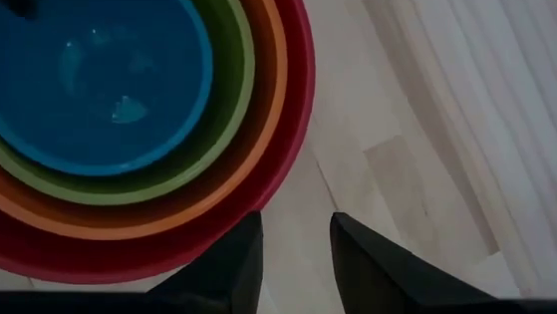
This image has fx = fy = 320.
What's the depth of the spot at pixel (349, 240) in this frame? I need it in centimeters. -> About 8.8 cm
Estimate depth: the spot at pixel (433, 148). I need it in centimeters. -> About 33.7 cm
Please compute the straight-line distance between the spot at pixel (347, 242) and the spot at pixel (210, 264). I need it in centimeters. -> About 4.1 cm
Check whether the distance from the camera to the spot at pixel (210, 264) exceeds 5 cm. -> Yes
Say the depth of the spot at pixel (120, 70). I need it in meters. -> About 0.272 m
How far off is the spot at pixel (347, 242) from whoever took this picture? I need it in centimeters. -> About 9.0 cm
